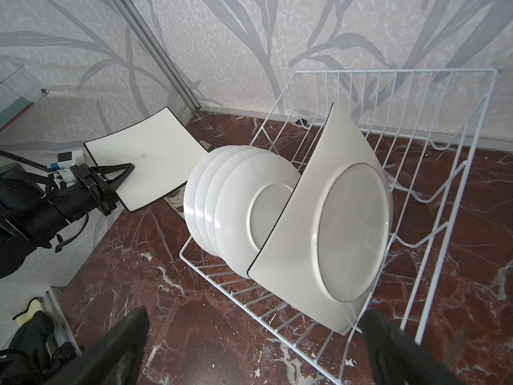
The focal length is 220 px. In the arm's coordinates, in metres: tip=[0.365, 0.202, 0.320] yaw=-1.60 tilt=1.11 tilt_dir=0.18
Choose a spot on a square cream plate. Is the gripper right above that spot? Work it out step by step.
Square cream plate: at (317, 213)
Spot straight below the gripper: (324, 341)
Error right in the image ~ 0.031 m, after correcting for the viewing angle (in raw pixels, the point is left of the landing spot)
Error up in the image ~ 0.098 m
Image right, in the arm's axes = (cos(yaw), sin(yaw)) = (cos(-1.60), sin(-1.60)) = (-0.029, -1.000)
Image up, in the arm's axes = (-sin(yaw), cos(yaw)) = (1.000, -0.029)
Move = error right * image right + error up * image up = 0.031 * (-0.029, -1.000) + 0.098 * (1.000, -0.029) = (0.097, -0.034) m
New position = tip + move = (0.365, 0.202) + (0.097, -0.034) = (0.462, 0.168) m
Distance to move = sqrt(0.097**2 + (-0.034)**2) = 0.103 m
Lined up (within 0.02 m)? 0.103 >= 0.02, so no
